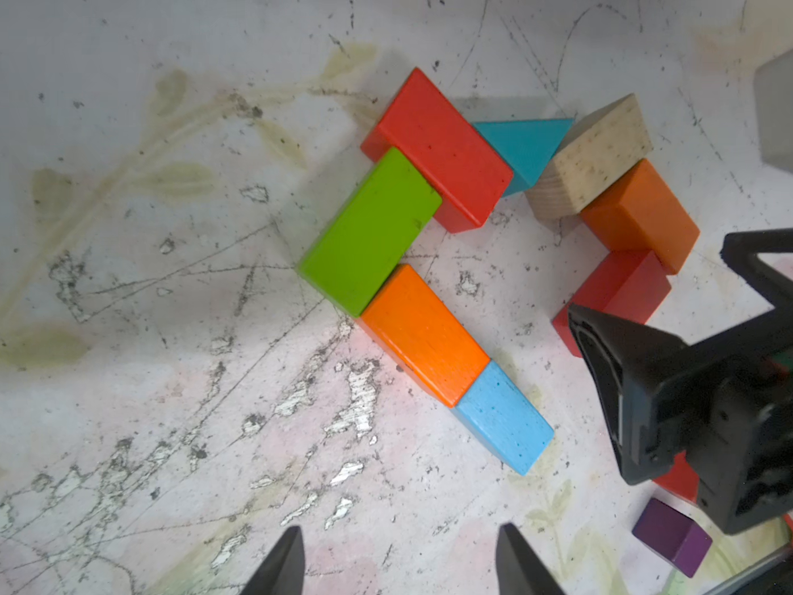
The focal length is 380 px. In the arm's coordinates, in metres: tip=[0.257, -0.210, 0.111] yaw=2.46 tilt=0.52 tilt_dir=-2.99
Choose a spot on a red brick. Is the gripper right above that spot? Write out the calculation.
Red brick: at (432, 148)
Spot straight below the gripper: (329, 425)
Error right in the picture ≈ 0.039 m
Error up in the picture ≈ 0.115 m
Picture right, in the arm's axes = (cos(yaw), sin(yaw)) = (cos(2.46), sin(2.46)) = (-0.777, 0.630)
Picture up, in the arm's axes = (-sin(yaw), cos(yaw)) = (-0.630, -0.777)
Move = error right · picture right + error up · picture up = 0.039 · (-0.777, 0.630) + 0.115 · (-0.630, -0.777) = (-0.103, -0.065) m
Goal = tip + move = (0.257, -0.210) + (-0.103, -0.065) = (0.154, -0.275) m
Length of the move = √((-0.103)² + (-0.065)²) = 0.122 m
Lined up (within 0.02 m)? 0.122 ≥ 0.02, so no
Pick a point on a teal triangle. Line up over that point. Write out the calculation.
Teal triangle: at (525, 145)
Spot straight below the gripper: (329, 425)
Error right in the picture ≈ 0.084 m
Error up in the picture ≈ 0.121 m
Picture right, in the arm's axes = (cos(yaw), sin(yaw)) = (cos(2.46), sin(2.46)) = (-0.777, 0.630)
Picture up, in the arm's axes = (-sin(yaw), cos(yaw)) = (-0.630, -0.777)
Move = error right · picture right + error up · picture up = 0.084 · (-0.777, 0.630) + 0.121 · (-0.630, -0.777) = (-0.141, -0.041) m
Goal = tip + move = (0.257, -0.210) + (-0.141, -0.041) = (0.116, -0.251) m
Length of the move = √((-0.141)² + (-0.041)²) = 0.147 m
Lined up already (within 0.02 m)? 0.147 ≥ 0.02, so no
